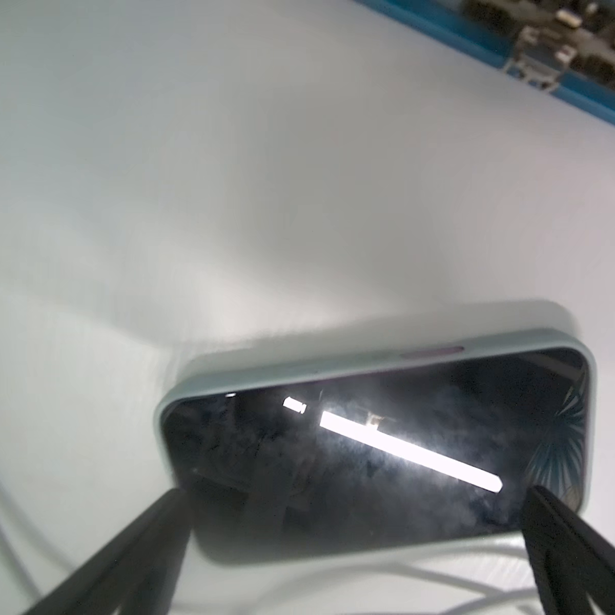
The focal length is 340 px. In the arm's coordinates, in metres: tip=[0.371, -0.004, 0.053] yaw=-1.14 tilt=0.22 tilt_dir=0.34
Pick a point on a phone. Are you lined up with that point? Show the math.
Phone: pixel (387, 449)
Going straight down, the gripper lands at: (353, 439)
Gap right in the image ~ 0.012 m
Gap up in the image ~ -0.003 m
Image right, in the arm's axes = (cos(yaw), sin(yaw)) = (cos(-1.14), sin(-1.14)) = (0.418, -0.909)
Image up, in the arm's axes = (-sin(yaw), cos(yaw)) = (0.909, 0.418)
Move = gap right * image right + gap up * image up = 0.012 * (0.418, -0.909) + (-0.003) * (0.909, 0.418) = (0.002, -0.012) m
New position = tip + move = (0.371, -0.004) + (0.002, -0.012) = (0.373, -0.016) m
Length of the move = sqrt(0.002**2 + (-0.012)**2) = 0.012 m
Lined up (within 0.02 m)? 0.012 < 0.02, so yes
